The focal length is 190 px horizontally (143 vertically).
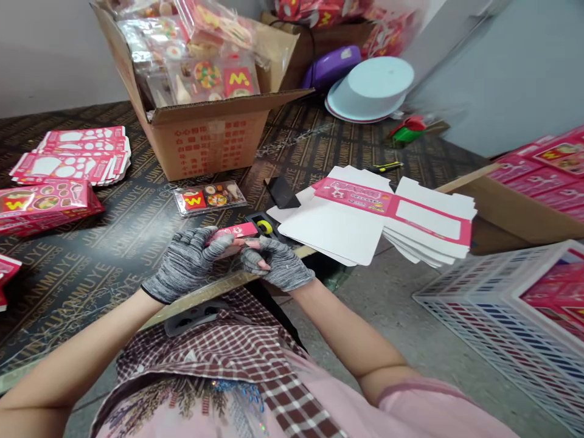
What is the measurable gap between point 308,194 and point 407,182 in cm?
30.7

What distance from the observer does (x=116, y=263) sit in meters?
0.342

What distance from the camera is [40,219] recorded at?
0.884ft

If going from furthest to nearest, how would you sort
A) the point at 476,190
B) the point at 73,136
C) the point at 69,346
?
1. the point at 476,190
2. the point at 73,136
3. the point at 69,346

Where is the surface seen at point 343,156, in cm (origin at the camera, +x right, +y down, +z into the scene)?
(16.4, -29.4, 79.2)

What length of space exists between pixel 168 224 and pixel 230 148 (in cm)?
32.2

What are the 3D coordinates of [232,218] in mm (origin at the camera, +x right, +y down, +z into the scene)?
(-159, 0, 512)

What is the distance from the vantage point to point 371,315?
48.21 inches

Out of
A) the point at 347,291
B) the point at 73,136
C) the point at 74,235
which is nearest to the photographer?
the point at 74,235

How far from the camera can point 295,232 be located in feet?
1.757

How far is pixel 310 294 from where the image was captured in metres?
0.309

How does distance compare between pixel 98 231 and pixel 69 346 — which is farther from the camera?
pixel 98 231

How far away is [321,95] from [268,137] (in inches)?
18.14

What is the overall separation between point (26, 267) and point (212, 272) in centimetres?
41.6

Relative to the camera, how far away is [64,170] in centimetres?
35.6

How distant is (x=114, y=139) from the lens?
47.7 cm

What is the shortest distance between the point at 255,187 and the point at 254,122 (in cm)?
22.1

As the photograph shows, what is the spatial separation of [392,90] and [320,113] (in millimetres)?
230

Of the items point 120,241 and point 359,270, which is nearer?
point 120,241

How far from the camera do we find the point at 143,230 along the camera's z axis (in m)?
0.401

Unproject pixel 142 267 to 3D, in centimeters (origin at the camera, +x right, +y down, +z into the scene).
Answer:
(-33.5, 15.2, 36.5)

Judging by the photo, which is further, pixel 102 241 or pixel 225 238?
pixel 102 241

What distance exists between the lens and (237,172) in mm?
598
